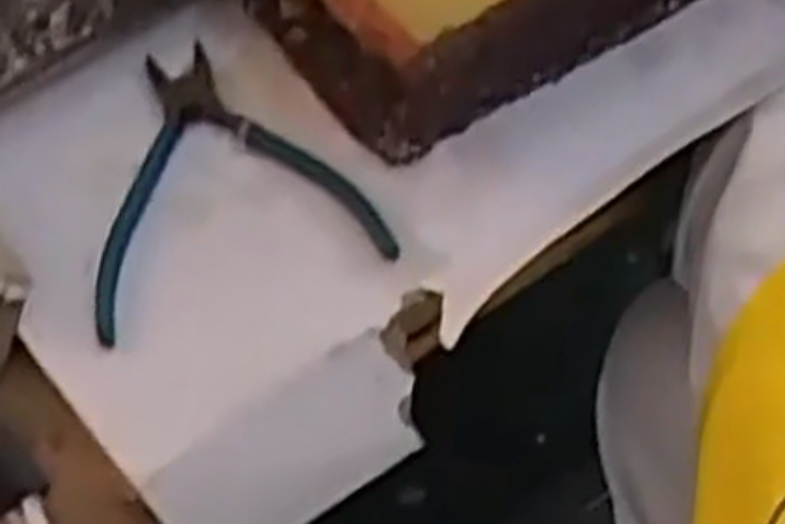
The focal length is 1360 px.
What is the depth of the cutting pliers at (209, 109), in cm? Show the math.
Opposite edges: (98, 256), (400, 256)
Real span parallel to the image plane ≈ 13.2 cm
Span in pixels = 400 − 98 = 302 px
Depth = focal length × real span / span in pixels = 1360 × 13.2 / 302 = 59.4 cm
